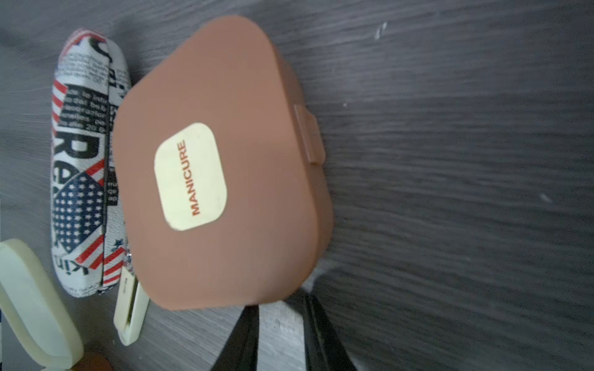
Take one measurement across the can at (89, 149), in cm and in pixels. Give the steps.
Physical span ~ 15.5 cm
Opposite edges: (85, 296), (93, 32)
Span in pixels = sqrt((93 - 85)**2 + (296 - 32)**2) = 264 px
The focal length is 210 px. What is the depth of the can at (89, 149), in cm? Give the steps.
Distance from the camera = focal length * physical span / span in pixels = 210 * 15.5 / 264 = 12.3 cm
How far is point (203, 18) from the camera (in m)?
0.121
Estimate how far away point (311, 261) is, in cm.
6.9
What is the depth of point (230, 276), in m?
0.083
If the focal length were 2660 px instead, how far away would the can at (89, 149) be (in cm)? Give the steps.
Distance from the camera = focal length * physical span / span in pixels = 2660 * 15.5 / 264 = 156.2 cm
